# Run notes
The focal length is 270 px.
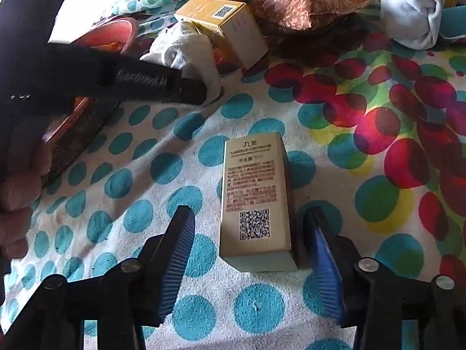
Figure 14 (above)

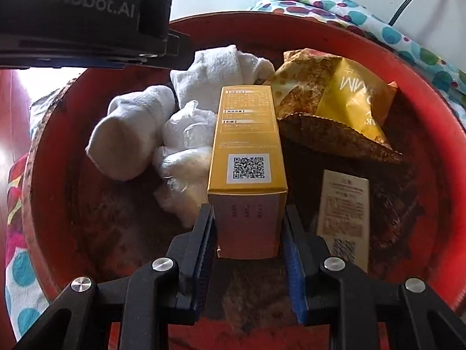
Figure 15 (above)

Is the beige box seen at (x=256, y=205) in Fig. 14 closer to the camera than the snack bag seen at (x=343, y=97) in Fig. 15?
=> Yes.
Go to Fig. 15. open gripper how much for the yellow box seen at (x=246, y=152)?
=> 3 cm.
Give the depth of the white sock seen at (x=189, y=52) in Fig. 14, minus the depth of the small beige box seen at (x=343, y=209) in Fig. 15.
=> 3 cm.
